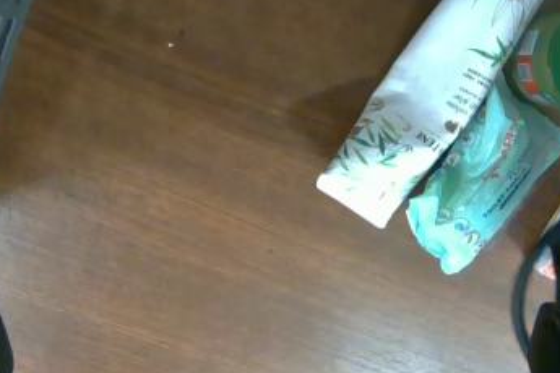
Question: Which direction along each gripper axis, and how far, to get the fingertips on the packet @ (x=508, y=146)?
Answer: right 14.5 cm / down 6.8 cm / forward 22.1 cm

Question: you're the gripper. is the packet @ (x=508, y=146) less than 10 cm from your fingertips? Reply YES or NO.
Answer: NO

